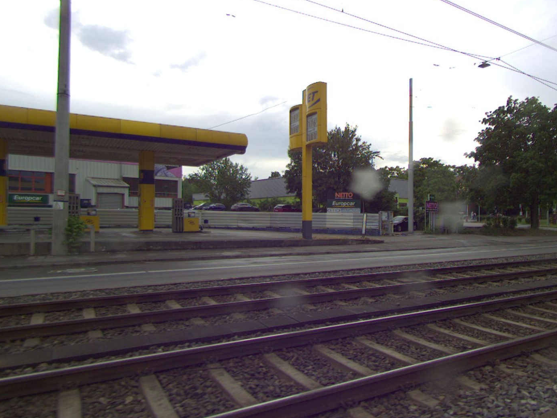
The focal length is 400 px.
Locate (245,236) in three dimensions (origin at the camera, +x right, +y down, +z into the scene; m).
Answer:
(-1.81, 1.47, 21.85)

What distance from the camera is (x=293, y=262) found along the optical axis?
1412 cm

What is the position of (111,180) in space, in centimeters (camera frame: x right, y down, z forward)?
(-1695, -277, 4103)

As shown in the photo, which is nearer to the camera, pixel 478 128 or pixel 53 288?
pixel 53 288

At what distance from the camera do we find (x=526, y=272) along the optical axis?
1038cm

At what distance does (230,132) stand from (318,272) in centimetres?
1296

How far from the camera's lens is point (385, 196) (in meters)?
45.1

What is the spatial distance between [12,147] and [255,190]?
5682cm

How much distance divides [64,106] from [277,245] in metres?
10.9

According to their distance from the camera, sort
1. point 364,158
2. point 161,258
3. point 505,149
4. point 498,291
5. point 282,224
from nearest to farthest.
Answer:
point 498,291
point 161,258
point 282,224
point 505,149
point 364,158

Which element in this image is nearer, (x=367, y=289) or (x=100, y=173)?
(x=367, y=289)

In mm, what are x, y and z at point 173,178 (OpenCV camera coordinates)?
(-12175, -3407, 46866)

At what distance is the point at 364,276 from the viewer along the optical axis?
9630 mm

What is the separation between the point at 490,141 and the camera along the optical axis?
36.7 m

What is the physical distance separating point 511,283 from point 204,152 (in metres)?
18.7

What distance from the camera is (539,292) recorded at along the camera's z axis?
752 centimetres

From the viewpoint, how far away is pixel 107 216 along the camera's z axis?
92.3 ft

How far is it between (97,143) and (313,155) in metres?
31.9

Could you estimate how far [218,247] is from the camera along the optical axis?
18.6 m

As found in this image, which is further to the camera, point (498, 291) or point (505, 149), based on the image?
point (505, 149)

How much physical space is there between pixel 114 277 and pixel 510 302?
932 cm

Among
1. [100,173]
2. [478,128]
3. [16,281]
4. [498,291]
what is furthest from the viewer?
[100,173]

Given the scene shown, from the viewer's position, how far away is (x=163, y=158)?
26.9 meters
